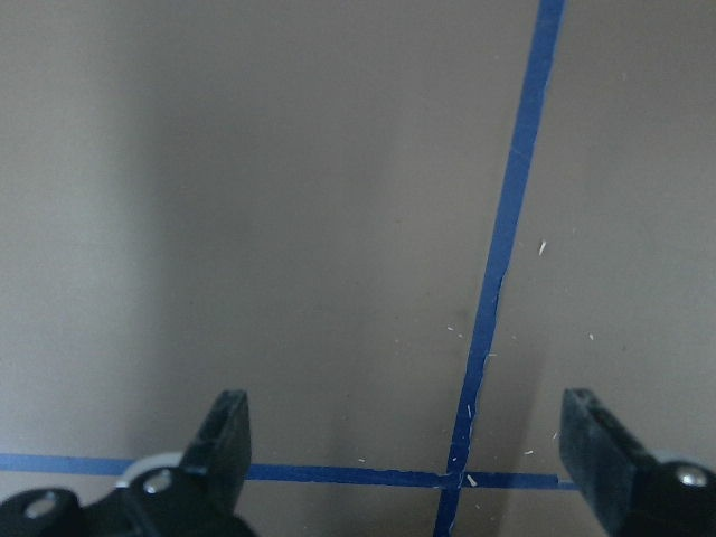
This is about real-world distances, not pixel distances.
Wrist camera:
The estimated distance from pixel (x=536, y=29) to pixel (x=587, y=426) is 149 millimeters.
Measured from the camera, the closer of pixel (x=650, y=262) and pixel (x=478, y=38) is pixel (x=478, y=38).
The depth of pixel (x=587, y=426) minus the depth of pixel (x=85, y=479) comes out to -126 millimeters.
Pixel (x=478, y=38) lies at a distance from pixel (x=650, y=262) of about 124 millimeters.
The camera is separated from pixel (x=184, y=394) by 238 millimeters.
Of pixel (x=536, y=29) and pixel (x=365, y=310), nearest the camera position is pixel (x=536, y=29).
